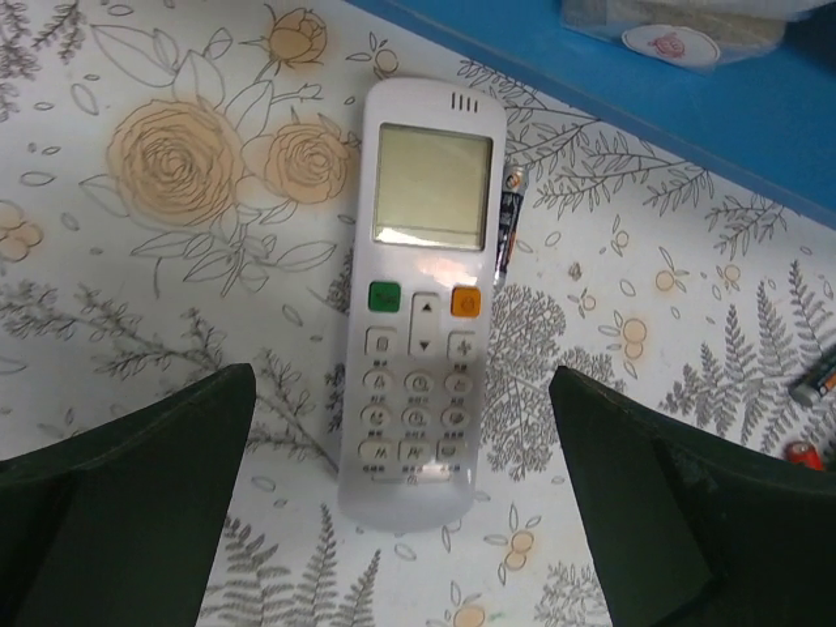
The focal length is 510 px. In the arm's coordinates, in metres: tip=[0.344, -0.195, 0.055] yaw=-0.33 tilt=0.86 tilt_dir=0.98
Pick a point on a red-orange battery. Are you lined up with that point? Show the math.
Red-orange battery: at (802, 453)
Where the gripper would land if it went straight down: (392, 373)
Error right in the image ≈ 0.189 m
Error up in the image ≈ -0.046 m
Image right, in the arm's axes = (cos(yaw), sin(yaw)) = (cos(-0.33), sin(-0.33)) = (0.946, -0.324)
Image up, in the arm's axes = (-sin(yaw), cos(yaw)) = (0.324, 0.946)
Move = error right · image right + error up · image up = 0.189 · (0.946, -0.324) + (-0.046) · (0.324, 0.946) = (0.164, -0.105) m
New position = tip + move = (0.344, -0.195) + (0.164, -0.105) = (0.508, -0.300) m
Distance to move = √(0.164² + (-0.105)²) = 0.195 m
Lined up (within 0.02 m)? 0.195 ≥ 0.02, so no
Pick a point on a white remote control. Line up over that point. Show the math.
White remote control: at (434, 136)
Where the gripper would land if it went straight down: (392, 373)
Error right in the image ≈ 0.013 m
Error up in the image ≈ 0.074 m
Image right, in the arm's axes = (cos(yaw), sin(yaw)) = (cos(-0.33), sin(-0.33)) = (0.946, -0.324)
Image up, in the arm's axes = (-sin(yaw), cos(yaw)) = (0.324, 0.946)
Move = error right · image right + error up · image up = 0.013 · (0.946, -0.324) + 0.074 · (0.324, 0.946) = (0.036, 0.066) m
New position = tip + move = (0.344, -0.195) + (0.036, 0.066) = (0.380, -0.129) m
Distance to move = √(0.036² + 0.066²) = 0.075 m
Already lined up (within 0.02 m)? 0.075 ≥ 0.02, so no
